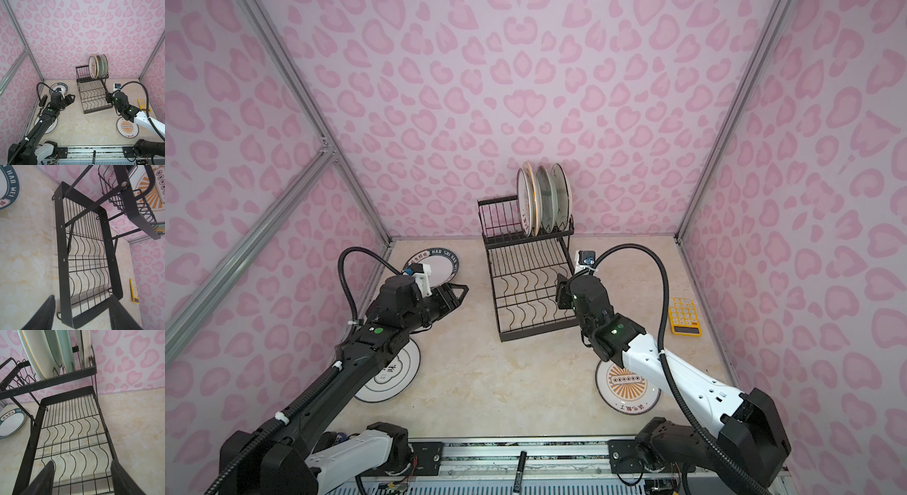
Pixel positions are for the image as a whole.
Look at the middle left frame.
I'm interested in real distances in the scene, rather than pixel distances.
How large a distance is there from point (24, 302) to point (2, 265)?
0.094 m

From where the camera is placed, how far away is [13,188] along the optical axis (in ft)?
0.818

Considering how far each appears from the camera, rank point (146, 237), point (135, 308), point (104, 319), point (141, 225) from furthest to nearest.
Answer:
point (146, 237), point (135, 308), point (104, 319), point (141, 225)

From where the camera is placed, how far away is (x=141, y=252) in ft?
2.602

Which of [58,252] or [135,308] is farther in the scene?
[135,308]

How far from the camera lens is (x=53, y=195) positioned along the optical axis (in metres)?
0.344

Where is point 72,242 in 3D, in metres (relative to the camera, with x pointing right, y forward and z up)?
(-0.037, 0.352, 0.018)

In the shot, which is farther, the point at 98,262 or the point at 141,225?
the point at 98,262

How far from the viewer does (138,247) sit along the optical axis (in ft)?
2.699

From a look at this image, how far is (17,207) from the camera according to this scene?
10.26 inches

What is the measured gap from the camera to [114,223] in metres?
0.661

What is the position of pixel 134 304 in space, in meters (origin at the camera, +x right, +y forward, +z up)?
(0.342, 0.609, -0.349)

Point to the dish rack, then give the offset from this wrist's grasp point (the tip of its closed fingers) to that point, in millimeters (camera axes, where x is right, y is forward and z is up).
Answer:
(62, 250), offset (-55, 169, 42)

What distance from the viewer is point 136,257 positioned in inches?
32.00

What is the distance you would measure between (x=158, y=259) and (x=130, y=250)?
0.647 feet

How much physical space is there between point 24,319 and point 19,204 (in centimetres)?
28.3

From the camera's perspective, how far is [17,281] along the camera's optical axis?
21.9 centimetres

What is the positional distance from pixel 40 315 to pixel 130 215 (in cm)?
16.4
